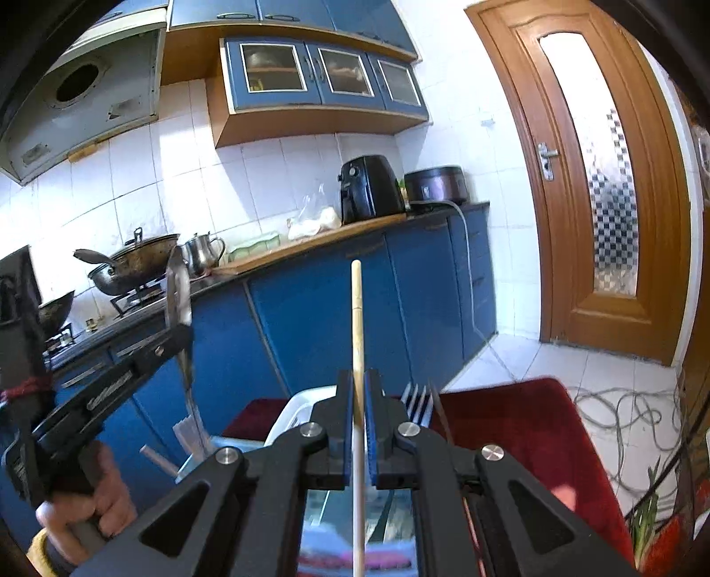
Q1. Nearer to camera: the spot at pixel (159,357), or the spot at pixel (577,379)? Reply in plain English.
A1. It looks like the spot at pixel (159,357) is nearer.

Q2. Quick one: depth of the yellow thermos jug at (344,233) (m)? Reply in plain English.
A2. I don't see any yellow thermos jug in this image.

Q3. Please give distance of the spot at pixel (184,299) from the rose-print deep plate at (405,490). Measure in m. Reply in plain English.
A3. This photo doesn't show any rose-print deep plate.

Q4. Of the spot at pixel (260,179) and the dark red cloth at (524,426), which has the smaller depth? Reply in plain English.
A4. Closer: the dark red cloth at (524,426)

